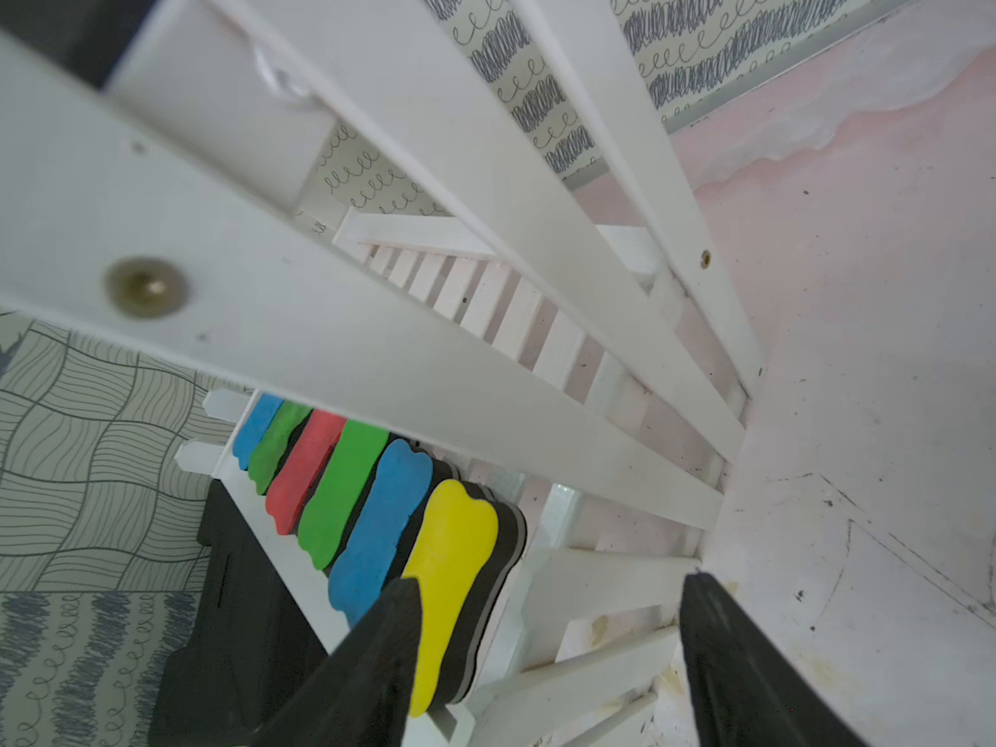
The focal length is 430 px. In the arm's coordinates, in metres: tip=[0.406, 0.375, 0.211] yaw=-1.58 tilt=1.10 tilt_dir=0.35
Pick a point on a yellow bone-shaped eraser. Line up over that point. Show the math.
Yellow bone-shaped eraser: at (456, 562)
Going straight down, the gripper lands at: (747, 612)
Error right in the image: about -0.065 m
Error up in the image: about 0.012 m
Image right, in the arm's axes = (cos(yaw), sin(yaw)) = (cos(-1.58), sin(-1.58)) = (-0.009, -1.000)
Image up, in the arm's axes = (-sin(yaw), cos(yaw)) = (1.000, -0.009)
Move = error right * image right + error up * image up = -0.065 * (-0.009, -1.000) + 0.012 * (1.000, -0.009) = (0.013, 0.065) m
New position = tip + move = (0.406, 0.375) + (0.013, 0.065) = (0.419, 0.440) m
Distance to move = sqrt(0.013^2 + 0.065^2) = 0.066 m
Lined up before the move (within 0.02 m)? 0.066 >= 0.02, so no
